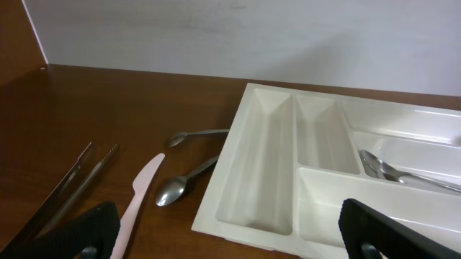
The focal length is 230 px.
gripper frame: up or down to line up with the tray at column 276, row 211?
Down

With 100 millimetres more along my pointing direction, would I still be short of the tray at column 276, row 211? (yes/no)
Yes

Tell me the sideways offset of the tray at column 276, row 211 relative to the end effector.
55 millimetres right

